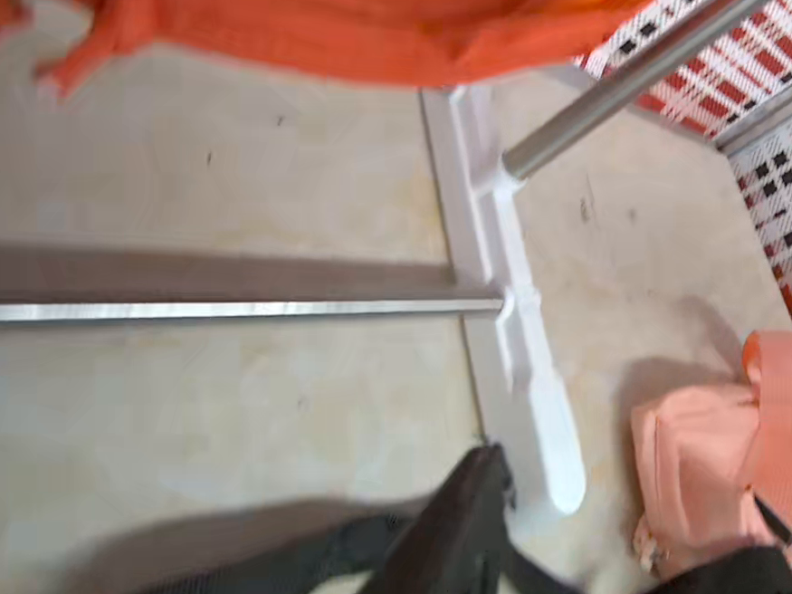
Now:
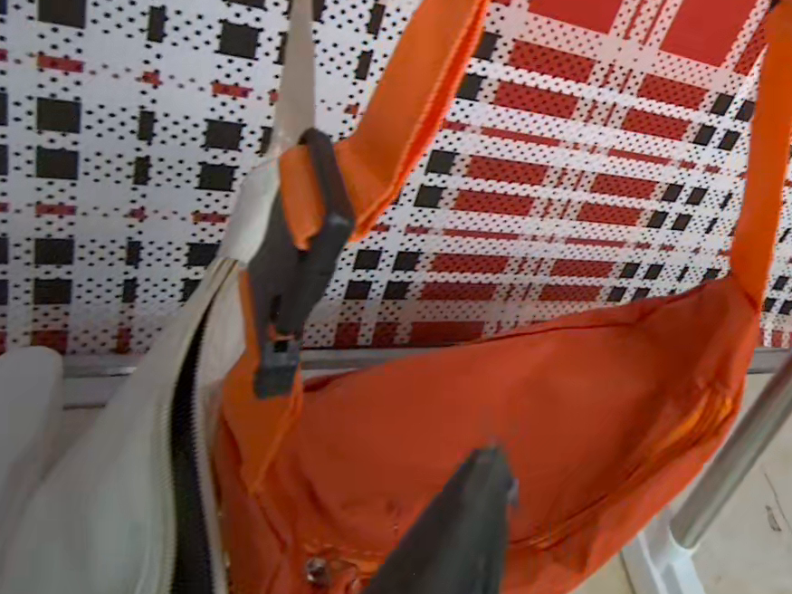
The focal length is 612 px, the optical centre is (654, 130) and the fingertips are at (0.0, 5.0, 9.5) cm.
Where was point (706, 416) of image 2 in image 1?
out of view
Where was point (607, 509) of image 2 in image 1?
[490, 22]
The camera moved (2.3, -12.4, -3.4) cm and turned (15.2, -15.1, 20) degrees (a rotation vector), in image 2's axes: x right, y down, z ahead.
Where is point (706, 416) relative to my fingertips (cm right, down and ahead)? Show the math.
Same point in image 1: out of view, so can't triangulate
Depth by eye ≈ 30.7 cm
Right of the camera ≈ 2.6 cm
Down from the camera ≈ 13.4 cm
Offset = (right, down, depth) - fingertips = (2.6, 13.4, 30.7) - (0.0, 5.0, 9.5) = (2.6, 8.4, 21.2) cm
If I closed now, would that point be between the fingertips? no
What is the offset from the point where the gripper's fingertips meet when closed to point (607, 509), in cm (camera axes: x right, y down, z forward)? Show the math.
Same point in image 1: (490, 22)
Lens distortion: small, but non-square pixels can throw off triangulation
Depth by eye ≈ 27.7 cm
Right of the camera ≈ -2.1 cm
Down from the camera ≈ 16.1 cm
Offset = (right, down, depth) - fingertips = (-2.1, 16.1, 27.7) - (0.0, 5.0, 9.5) = (-2.1, 11.1, 18.2) cm
If I closed now, would that point be between the fingertips? no
